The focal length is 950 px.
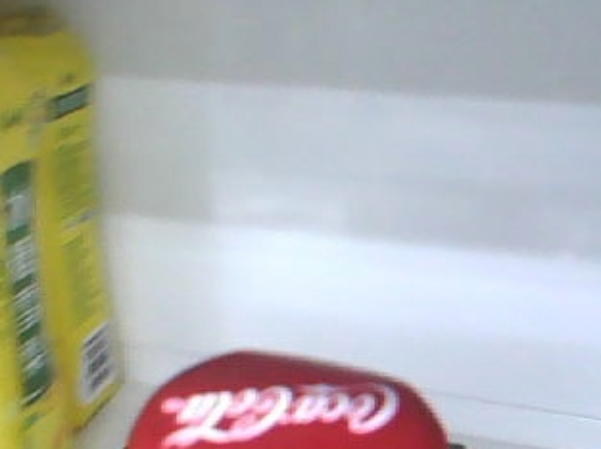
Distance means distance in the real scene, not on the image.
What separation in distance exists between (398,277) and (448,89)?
85mm

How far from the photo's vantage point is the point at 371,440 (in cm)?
7.8

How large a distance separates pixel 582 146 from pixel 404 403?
1.017 ft

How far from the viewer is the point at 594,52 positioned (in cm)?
36.6

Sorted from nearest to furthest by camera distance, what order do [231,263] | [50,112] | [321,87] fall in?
[50,112] < [321,87] < [231,263]

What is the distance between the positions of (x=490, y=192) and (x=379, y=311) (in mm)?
74

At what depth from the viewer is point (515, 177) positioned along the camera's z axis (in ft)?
1.28

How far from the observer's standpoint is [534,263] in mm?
398

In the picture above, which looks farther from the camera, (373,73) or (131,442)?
(373,73)

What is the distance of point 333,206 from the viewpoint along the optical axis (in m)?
0.41

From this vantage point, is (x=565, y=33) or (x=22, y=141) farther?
(x=565, y=33)

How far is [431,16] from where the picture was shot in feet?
1.24

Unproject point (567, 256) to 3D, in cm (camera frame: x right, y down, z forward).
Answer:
(11.1, 1.3, 39.4)

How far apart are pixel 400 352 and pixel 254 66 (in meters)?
0.14

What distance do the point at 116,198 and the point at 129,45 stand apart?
7.1 centimetres

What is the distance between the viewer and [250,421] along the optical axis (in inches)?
3.27

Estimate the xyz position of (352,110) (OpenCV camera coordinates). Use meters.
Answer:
(0.022, -0.047, 0.397)

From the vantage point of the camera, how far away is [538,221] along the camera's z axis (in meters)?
0.39

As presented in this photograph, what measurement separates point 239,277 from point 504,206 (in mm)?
124

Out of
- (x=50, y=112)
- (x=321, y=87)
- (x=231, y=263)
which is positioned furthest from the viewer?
(x=231, y=263)

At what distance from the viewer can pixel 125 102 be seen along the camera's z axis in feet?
1.38

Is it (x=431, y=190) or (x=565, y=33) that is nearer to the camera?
(x=565, y=33)

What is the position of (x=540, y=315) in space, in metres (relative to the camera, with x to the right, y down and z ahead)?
(0.103, 0.039, 0.404)
